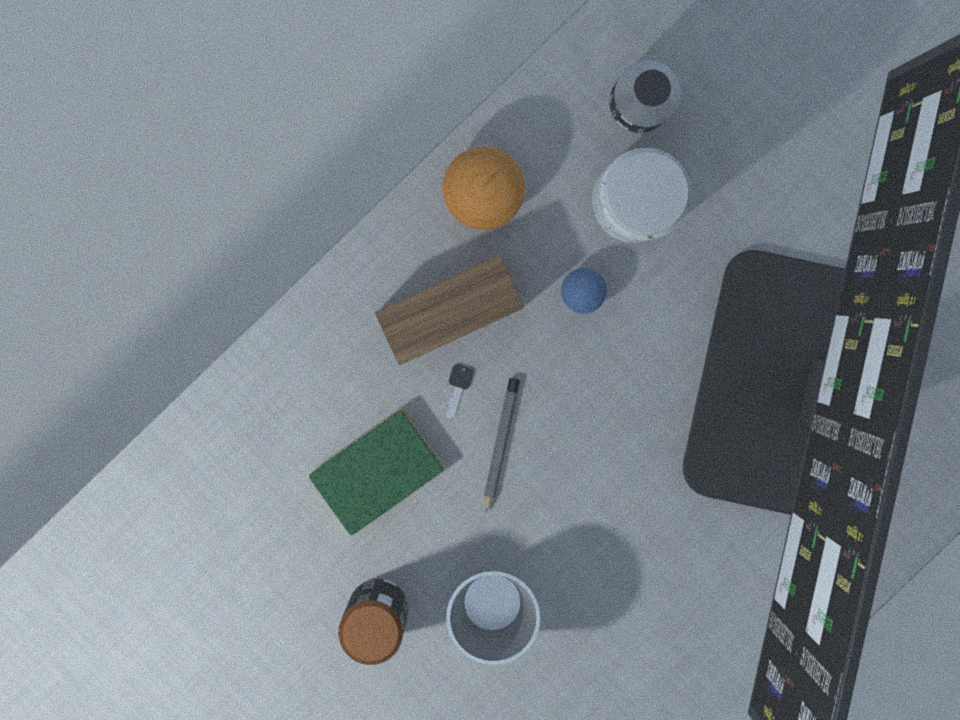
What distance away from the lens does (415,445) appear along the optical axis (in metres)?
1.770

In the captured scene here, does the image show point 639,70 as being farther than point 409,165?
No

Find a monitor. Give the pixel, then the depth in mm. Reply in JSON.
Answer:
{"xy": [837, 395], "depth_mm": 1576}

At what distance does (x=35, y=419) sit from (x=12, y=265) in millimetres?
194

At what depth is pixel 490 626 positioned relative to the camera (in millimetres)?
1796

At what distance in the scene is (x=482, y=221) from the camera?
68.29 inches

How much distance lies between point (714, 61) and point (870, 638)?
40.62 inches

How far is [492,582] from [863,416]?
453 millimetres

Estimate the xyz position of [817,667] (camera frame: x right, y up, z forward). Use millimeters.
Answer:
(236, -215, 1433)

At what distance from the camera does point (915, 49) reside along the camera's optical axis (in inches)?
70.21

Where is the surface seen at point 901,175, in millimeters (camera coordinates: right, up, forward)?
(310, 136, 1509)

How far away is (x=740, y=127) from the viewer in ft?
5.858

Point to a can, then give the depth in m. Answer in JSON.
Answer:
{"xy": [373, 622], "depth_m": 1.665}

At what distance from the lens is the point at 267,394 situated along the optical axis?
1.793 m

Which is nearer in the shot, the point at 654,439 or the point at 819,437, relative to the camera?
the point at 819,437

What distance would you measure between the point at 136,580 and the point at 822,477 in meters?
0.618

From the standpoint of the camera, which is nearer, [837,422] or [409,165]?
[837,422]

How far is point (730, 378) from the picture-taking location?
5.850ft

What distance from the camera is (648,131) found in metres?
1.763
